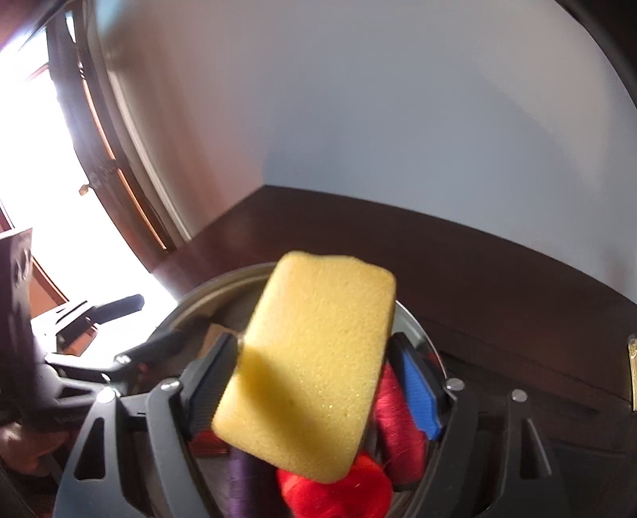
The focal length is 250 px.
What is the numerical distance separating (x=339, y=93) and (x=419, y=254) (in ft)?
0.844

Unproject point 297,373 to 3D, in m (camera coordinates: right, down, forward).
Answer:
(-0.006, 0.044, 0.098)

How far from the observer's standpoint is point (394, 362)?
3.99 inches

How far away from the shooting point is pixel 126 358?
5.46 inches

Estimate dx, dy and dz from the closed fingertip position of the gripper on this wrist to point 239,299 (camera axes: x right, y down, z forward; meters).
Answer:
(-0.063, -0.013, 0.073)

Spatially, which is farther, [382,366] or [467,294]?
[467,294]

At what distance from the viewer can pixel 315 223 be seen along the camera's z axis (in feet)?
1.218

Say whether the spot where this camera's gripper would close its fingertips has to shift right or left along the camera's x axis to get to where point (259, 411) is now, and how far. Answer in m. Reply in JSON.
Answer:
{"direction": "left", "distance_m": 0.024}

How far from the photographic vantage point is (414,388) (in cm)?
8.0

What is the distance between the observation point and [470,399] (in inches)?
2.33

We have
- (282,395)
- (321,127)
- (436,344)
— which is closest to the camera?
(282,395)

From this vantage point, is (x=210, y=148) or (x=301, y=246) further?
(x=210, y=148)

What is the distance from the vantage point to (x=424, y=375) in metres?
0.077

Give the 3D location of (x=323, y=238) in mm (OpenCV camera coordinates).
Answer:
(17, -46, 339)

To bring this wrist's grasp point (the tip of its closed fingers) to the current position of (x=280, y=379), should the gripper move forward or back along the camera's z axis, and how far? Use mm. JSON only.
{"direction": "back", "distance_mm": 31}

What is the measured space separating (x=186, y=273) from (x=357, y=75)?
39.1cm

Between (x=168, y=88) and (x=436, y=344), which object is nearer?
(x=436, y=344)

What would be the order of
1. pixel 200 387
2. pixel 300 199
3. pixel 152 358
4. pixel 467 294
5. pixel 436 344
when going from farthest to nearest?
pixel 300 199 > pixel 467 294 > pixel 436 344 > pixel 152 358 > pixel 200 387

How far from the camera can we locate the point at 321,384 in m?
0.095

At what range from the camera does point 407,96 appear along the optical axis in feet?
0.776

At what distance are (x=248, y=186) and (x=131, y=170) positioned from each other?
0.953m

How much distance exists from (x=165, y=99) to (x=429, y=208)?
0.808 m

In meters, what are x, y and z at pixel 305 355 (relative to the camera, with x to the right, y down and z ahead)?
(-0.003, 0.036, 0.101)

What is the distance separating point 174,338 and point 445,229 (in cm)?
34.9

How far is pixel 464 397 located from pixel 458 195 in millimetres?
311

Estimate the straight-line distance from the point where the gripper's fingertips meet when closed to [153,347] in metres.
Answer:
0.138

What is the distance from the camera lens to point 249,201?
49.2cm
